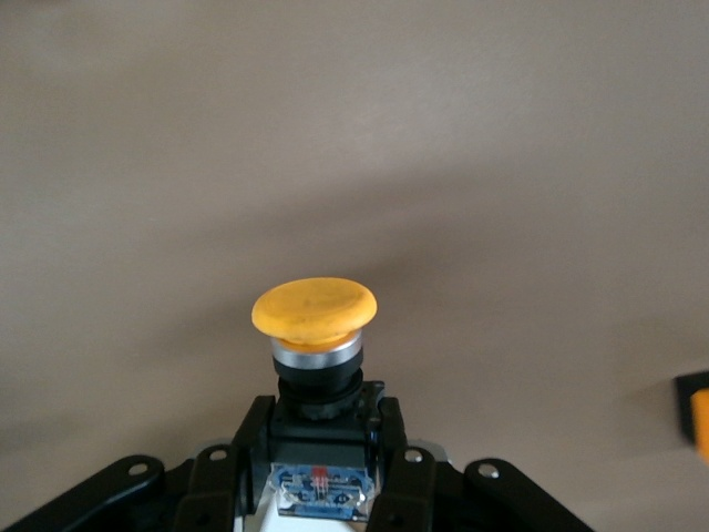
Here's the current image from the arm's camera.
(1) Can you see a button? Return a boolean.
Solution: true
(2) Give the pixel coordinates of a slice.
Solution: no slice in this image
